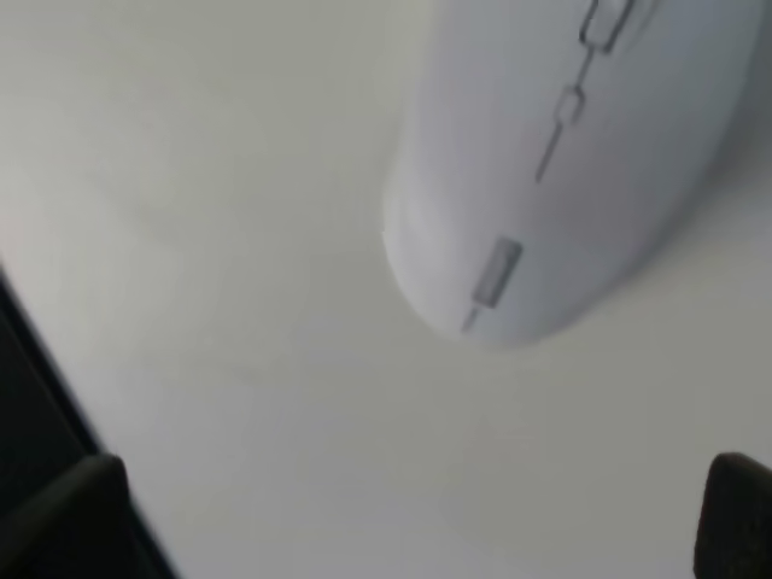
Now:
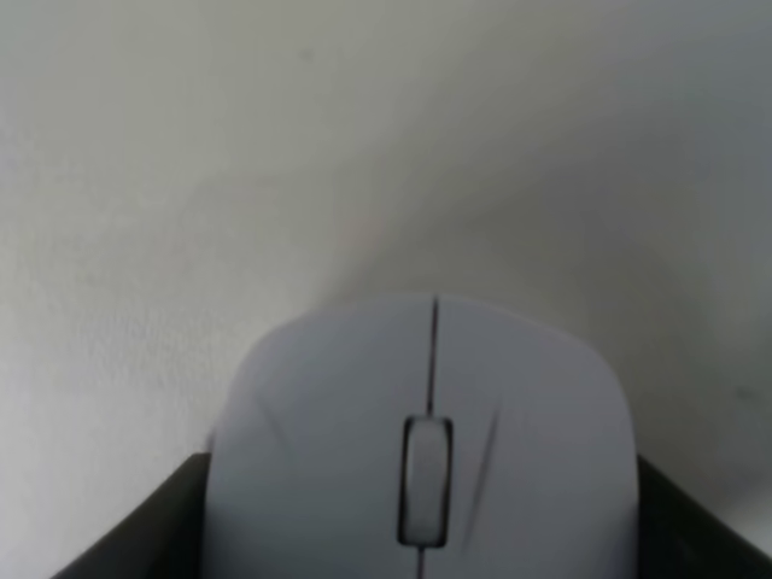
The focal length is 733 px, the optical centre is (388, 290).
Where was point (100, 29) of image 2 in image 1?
out of view
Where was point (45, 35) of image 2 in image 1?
out of view
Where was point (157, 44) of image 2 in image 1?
out of view
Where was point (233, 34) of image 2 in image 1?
out of view
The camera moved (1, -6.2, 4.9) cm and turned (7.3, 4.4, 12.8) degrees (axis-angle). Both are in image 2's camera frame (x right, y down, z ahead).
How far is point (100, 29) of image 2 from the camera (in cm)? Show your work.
Same point in image 1: out of view, so can't triangulate
Depth ≈ 12.8 cm
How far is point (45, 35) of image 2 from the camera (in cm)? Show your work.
Same point in image 1: out of view, so can't triangulate
Depth ≈ 12.9 cm
